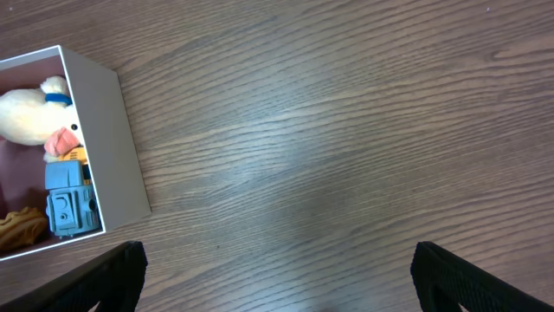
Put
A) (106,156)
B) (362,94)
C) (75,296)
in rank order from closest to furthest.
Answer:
(75,296) < (106,156) < (362,94)

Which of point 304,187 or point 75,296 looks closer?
point 75,296

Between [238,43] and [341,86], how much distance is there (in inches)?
5.55

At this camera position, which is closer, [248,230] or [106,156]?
[106,156]

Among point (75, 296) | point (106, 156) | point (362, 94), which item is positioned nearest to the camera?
point (75, 296)

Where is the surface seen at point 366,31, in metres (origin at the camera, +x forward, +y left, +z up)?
(0.349, -0.115, 0.154)

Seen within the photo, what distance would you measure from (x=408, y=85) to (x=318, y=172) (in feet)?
0.51

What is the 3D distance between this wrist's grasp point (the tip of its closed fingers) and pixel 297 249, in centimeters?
27.1

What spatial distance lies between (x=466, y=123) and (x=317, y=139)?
18.3 cm

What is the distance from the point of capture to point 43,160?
36.7cm

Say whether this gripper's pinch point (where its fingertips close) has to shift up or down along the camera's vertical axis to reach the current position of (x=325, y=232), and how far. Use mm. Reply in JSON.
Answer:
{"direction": "down", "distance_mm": 62}

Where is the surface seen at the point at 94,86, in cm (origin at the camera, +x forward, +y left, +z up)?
(30.8, 19.8, 7.6)

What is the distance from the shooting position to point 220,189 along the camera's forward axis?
0.36 metres

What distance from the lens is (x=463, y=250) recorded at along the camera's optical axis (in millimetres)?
341

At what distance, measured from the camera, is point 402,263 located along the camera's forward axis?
344 mm

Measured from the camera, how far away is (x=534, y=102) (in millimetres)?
338

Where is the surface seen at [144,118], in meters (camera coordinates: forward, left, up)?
(0.362, 0.169, 0.047)

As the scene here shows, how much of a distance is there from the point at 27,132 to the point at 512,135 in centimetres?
57.0

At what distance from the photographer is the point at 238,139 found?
0.36 meters

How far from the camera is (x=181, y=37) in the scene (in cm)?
36.1

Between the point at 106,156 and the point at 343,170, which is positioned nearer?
the point at 106,156

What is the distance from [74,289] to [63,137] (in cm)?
31.4

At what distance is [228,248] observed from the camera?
35.6 cm

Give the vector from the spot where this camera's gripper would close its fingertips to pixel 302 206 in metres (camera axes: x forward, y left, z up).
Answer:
(0.257, -0.035, -0.030)

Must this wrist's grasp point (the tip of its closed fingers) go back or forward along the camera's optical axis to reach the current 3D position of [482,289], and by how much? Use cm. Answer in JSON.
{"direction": "back", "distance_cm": 3.2}

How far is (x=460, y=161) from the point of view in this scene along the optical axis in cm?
34.2

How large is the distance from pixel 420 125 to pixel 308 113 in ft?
0.45
